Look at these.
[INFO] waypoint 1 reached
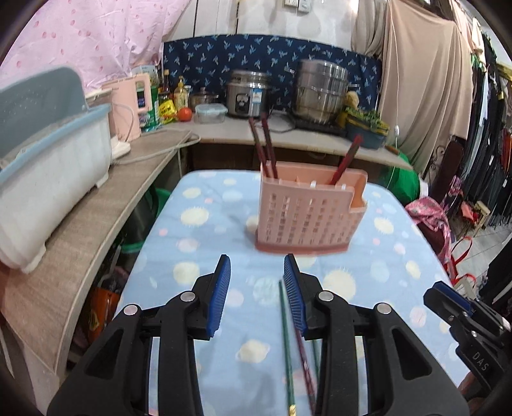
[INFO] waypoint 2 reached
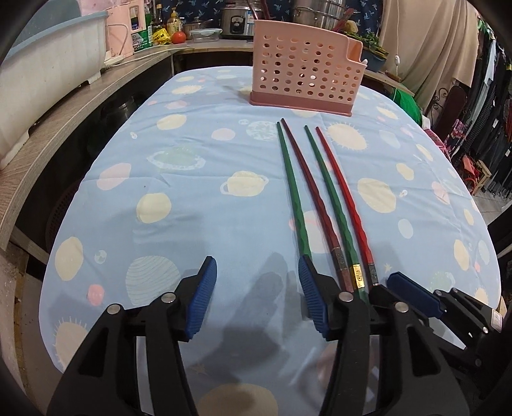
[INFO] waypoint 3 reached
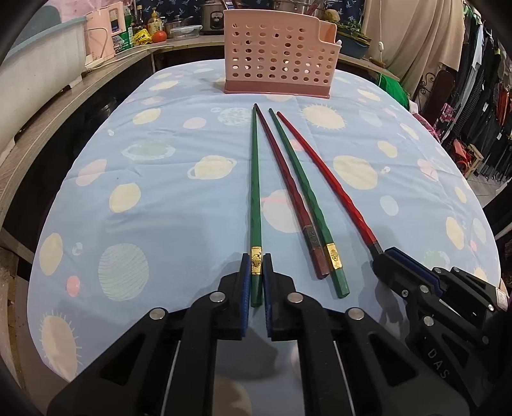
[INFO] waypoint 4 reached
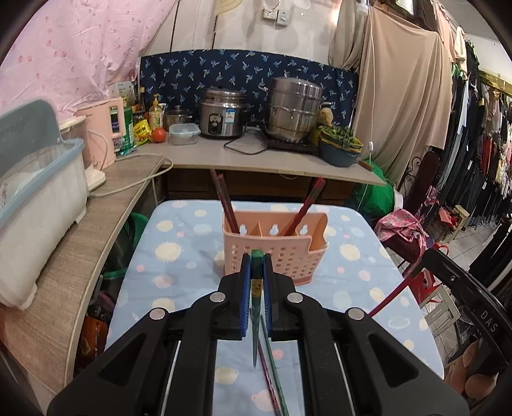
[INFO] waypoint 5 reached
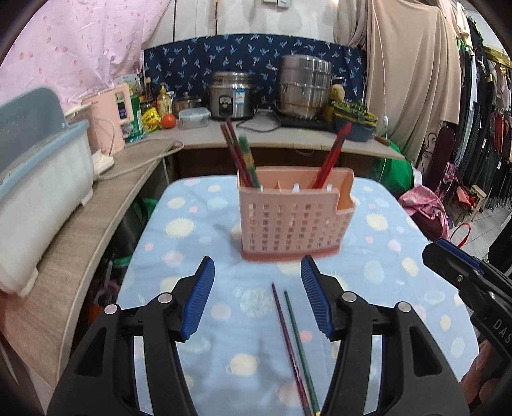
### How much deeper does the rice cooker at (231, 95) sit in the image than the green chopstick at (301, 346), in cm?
Approx. 61.9 centimeters

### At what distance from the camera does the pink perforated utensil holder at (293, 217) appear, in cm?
Approx. 27.6 centimeters

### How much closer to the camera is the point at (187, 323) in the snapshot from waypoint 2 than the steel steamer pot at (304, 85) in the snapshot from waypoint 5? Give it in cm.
68.4 centimeters

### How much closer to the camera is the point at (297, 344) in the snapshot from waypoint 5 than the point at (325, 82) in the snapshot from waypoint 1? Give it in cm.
52.2 centimeters

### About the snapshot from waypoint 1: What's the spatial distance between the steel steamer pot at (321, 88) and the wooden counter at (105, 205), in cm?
Approx. 93.5 centimeters

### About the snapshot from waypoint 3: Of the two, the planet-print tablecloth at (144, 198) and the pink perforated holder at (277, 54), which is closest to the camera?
The planet-print tablecloth

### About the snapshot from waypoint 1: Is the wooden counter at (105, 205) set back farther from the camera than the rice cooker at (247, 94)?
Nope

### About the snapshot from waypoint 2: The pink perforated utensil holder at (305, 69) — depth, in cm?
Approx. 23.6 centimeters

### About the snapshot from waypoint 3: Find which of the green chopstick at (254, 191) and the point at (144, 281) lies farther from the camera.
The green chopstick at (254, 191)

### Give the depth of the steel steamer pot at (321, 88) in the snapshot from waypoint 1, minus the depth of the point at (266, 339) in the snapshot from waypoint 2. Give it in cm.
65.1 centimeters

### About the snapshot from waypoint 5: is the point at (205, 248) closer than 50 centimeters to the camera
Yep

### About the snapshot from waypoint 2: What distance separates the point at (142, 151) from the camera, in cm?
Approx. 20.9 centimeters

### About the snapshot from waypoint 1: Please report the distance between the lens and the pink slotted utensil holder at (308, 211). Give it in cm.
Approx. 28.9 centimeters

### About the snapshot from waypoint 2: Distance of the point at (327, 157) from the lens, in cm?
Approx. 22.1 centimeters

